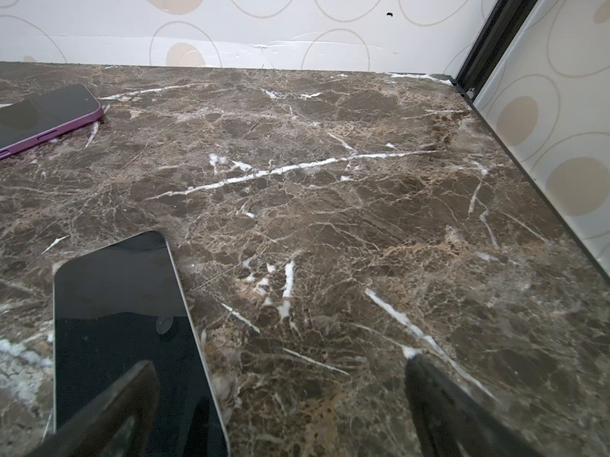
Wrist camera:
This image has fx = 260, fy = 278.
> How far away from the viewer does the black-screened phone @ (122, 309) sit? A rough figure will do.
About 15cm.
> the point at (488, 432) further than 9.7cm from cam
No.
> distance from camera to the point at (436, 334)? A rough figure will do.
About 17cm.
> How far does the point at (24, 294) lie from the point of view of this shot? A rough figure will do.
About 15cm.
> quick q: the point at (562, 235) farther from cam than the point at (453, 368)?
Yes.
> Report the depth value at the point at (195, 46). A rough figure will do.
About 35cm.
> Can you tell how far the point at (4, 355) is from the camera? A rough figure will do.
About 13cm.
